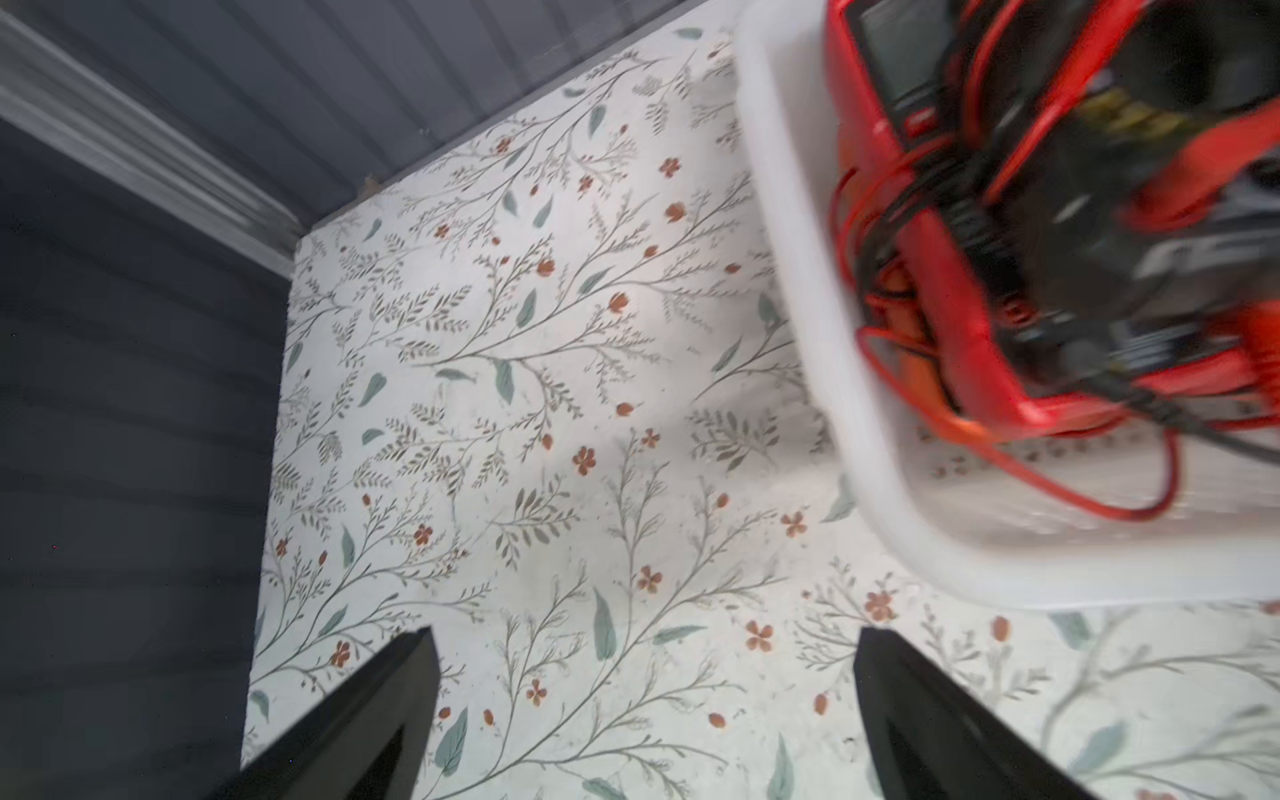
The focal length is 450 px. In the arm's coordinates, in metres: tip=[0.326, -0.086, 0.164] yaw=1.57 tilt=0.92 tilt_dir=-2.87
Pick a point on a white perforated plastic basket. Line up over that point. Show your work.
White perforated plastic basket: pixel (1029, 571)
Spot straight below the gripper: (740, 625)
Error right in the image ≈ 0.088 m
Error up in the image ≈ 0.016 m
Image right, in the arm's axes = (cos(yaw), sin(yaw)) = (cos(1.57), sin(1.57)) = (0.001, 1.000)
Image up, in the arm's axes = (-sin(yaw), cos(yaw)) = (-1.000, 0.001)
Move = error right × image right + error up × image up = 0.088 × (0.001, 1.000) + 0.016 × (-1.000, 0.001) = (-0.016, 0.088) m
Goal = tip + move = (0.326, -0.086) + (-0.016, 0.088) = (0.310, 0.002) m
Distance to move = √((-0.016)² + 0.088²) = 0.089 m
Lined up before the move (within 0.02 m)? 0.089 ≥ 0.02, so no
